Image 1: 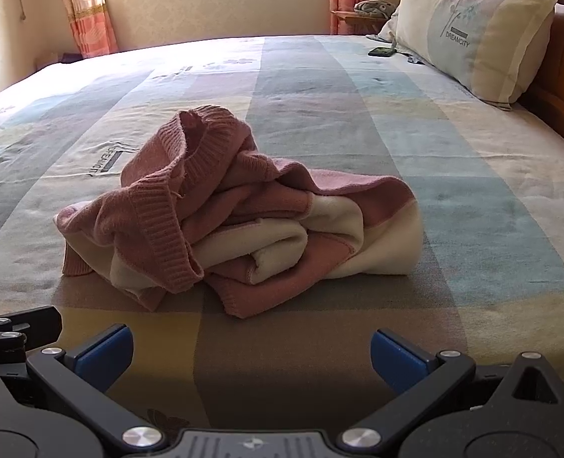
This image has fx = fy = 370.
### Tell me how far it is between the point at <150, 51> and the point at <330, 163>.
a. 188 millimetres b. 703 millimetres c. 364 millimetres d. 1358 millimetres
d

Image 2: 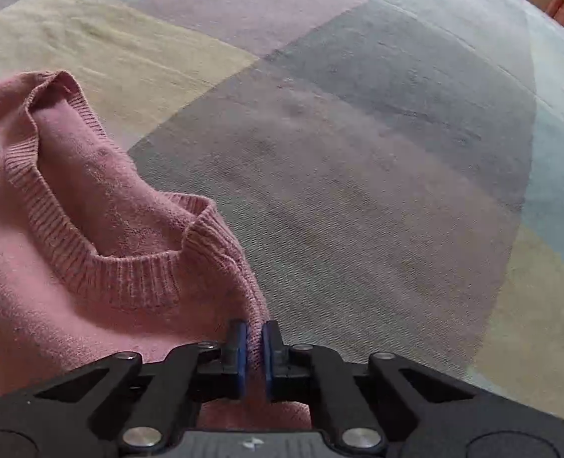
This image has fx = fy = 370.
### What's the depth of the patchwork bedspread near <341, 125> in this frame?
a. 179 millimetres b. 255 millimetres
b

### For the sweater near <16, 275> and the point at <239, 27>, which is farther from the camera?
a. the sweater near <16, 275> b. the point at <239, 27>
b

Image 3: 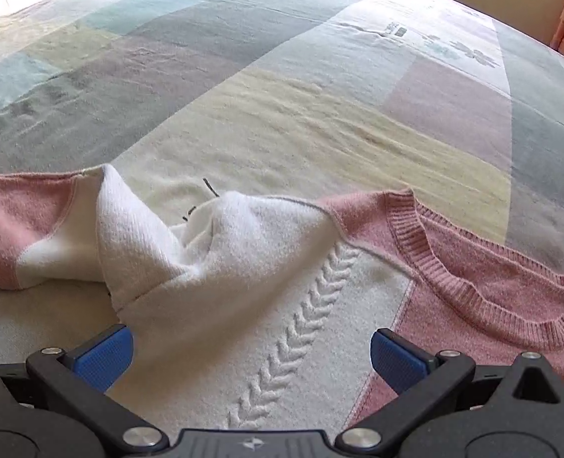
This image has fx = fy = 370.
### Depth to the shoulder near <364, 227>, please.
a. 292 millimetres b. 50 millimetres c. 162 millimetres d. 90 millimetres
a

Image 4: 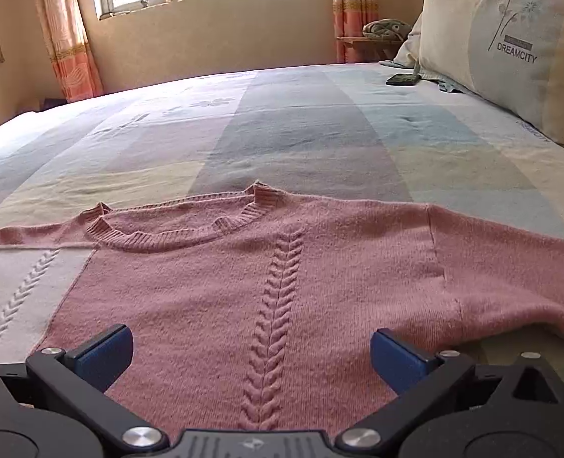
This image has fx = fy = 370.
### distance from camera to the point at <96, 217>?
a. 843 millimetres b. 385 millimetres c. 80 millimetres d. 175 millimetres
b

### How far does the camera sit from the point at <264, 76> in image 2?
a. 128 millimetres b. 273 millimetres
b

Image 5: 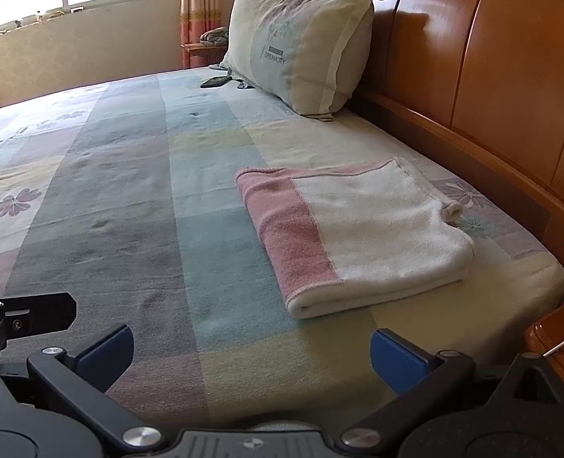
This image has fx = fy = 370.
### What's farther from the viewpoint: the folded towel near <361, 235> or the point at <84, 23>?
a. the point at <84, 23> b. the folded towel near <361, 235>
a

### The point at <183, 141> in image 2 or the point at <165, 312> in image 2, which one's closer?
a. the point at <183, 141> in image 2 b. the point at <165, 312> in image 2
b

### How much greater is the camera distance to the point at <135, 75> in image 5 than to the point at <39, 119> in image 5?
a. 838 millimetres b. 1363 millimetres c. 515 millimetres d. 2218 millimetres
b

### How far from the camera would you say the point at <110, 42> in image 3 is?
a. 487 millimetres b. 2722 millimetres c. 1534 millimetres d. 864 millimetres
a

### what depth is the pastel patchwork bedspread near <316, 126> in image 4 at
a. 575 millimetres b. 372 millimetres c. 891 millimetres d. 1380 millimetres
a

